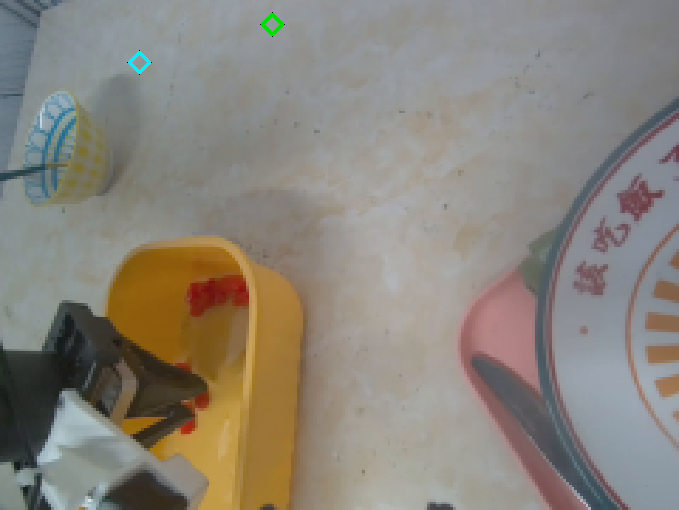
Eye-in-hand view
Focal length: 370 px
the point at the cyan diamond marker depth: 48.1 cm.
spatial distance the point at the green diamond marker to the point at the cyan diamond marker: 21.2 cm.
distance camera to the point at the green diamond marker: 36.6 cm.
